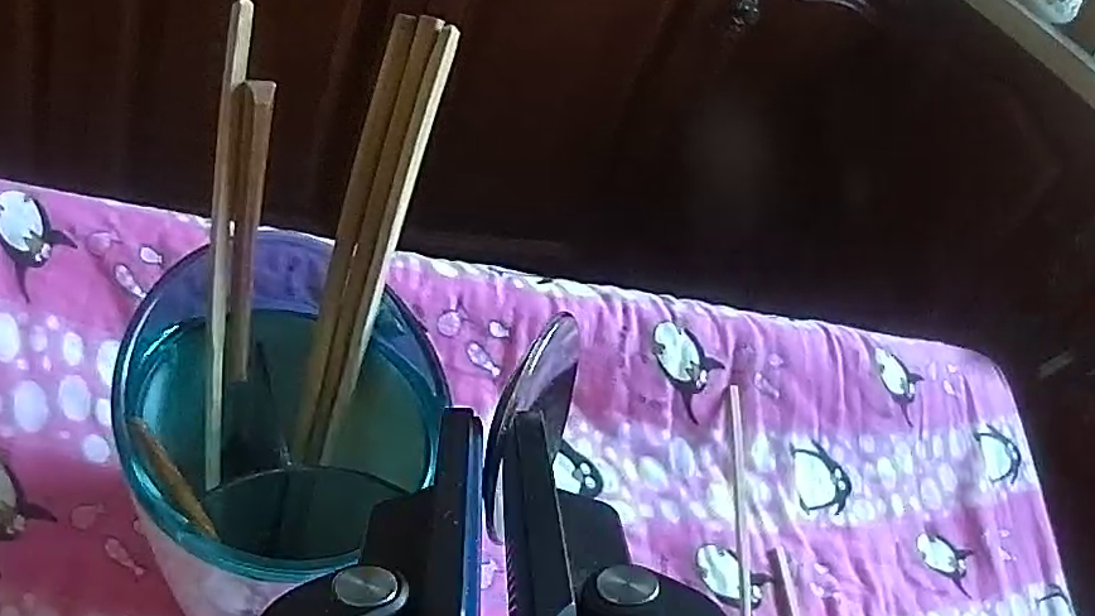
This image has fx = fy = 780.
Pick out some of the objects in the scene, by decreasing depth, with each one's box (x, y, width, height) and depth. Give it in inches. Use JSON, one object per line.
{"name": "wooden chopstick", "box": [290, 14, 128, 447], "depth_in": 10.6}
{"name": "wooden chopstick", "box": [319, 18, 141, 443], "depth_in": 10.2}
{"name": "wooden chopstick", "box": [223, 81, 52, 304], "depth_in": 9.8}

